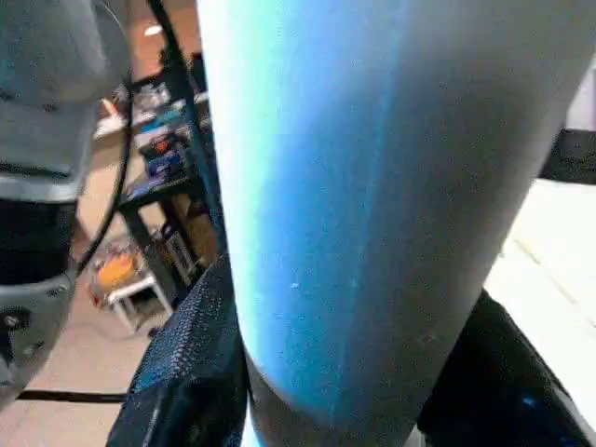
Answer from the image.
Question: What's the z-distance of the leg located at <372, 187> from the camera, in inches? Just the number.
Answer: 1.7

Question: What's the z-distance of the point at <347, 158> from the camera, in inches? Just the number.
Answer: 1.7

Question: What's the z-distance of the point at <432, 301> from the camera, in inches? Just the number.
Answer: 2.2

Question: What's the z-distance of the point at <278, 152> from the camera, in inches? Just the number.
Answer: 1.8

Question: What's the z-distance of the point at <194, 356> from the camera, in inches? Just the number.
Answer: 2.5

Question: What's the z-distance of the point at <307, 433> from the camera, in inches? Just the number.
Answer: 3.0

